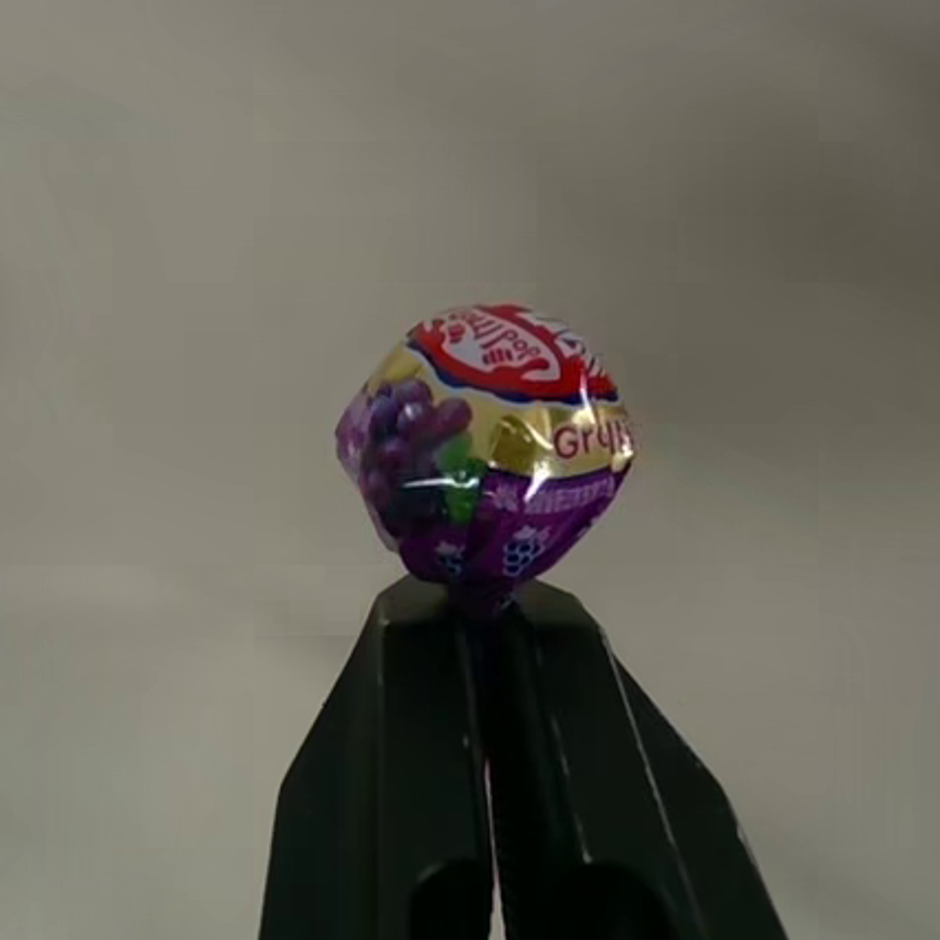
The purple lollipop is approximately 26mm in width.
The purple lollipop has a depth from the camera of 75mm.
